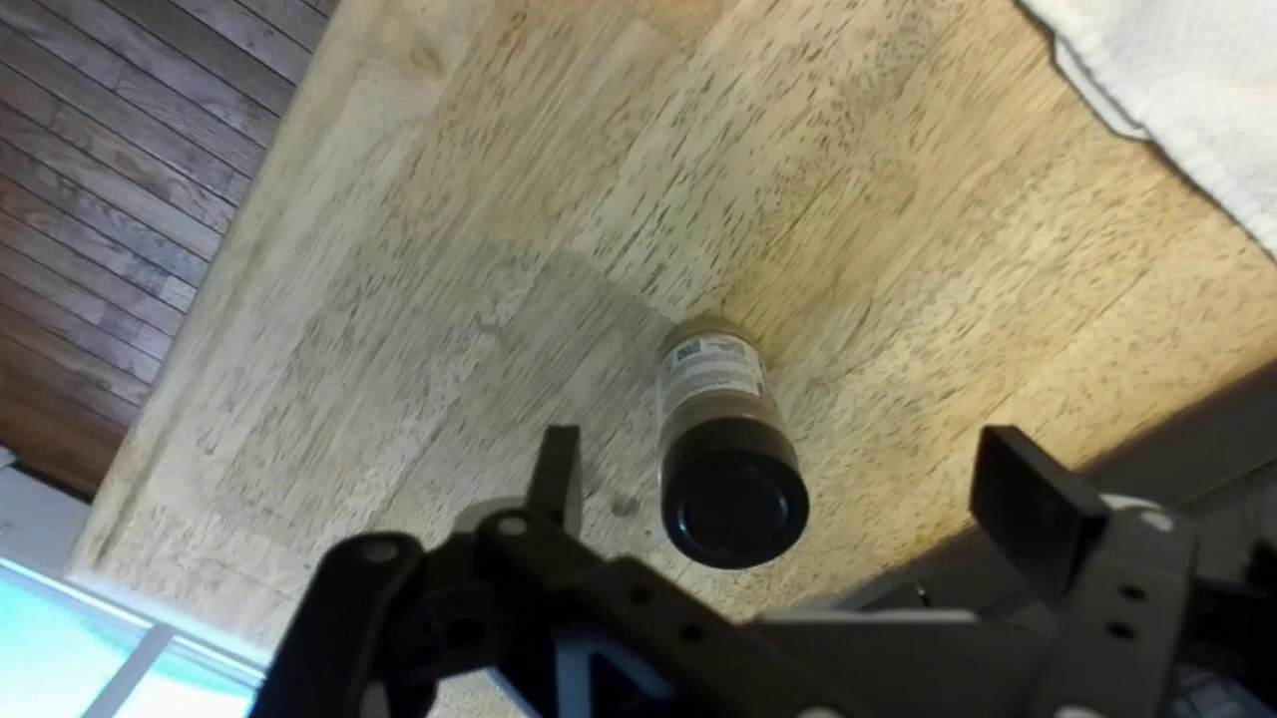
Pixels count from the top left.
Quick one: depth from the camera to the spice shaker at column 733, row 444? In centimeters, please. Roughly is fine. 21 cm.
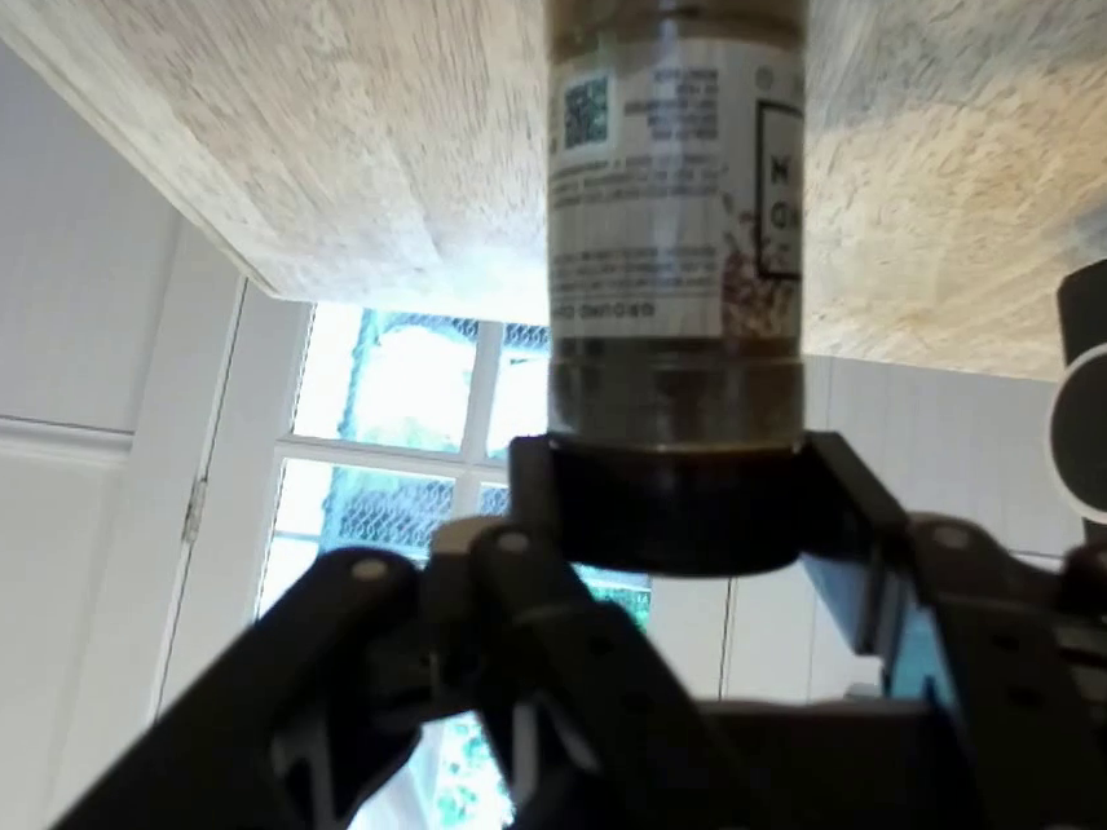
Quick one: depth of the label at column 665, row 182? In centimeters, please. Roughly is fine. 15 cm.
